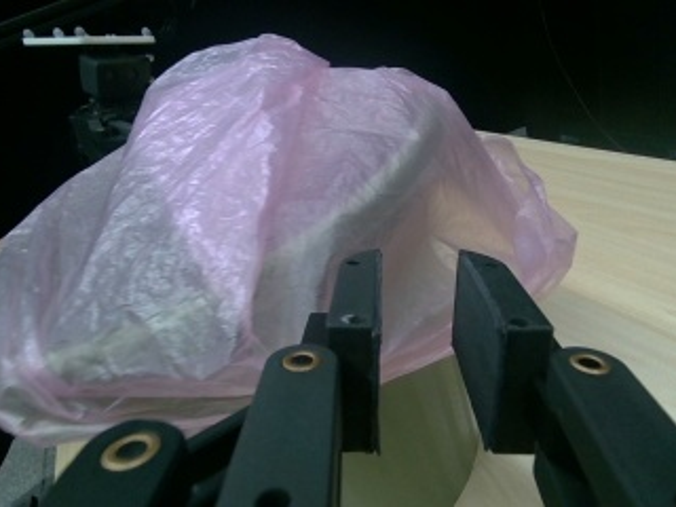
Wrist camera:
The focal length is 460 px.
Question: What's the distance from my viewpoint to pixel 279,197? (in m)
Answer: 0.141 meters.

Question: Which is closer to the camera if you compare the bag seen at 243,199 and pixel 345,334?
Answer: Pixel 345,334.

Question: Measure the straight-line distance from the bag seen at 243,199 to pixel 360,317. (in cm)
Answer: 7.7 centimeters.

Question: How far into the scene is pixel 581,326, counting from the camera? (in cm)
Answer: 30.6 centimeters.

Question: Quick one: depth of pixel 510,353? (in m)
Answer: 0.072 meters.

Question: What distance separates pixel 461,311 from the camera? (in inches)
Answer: 3.8 inches.

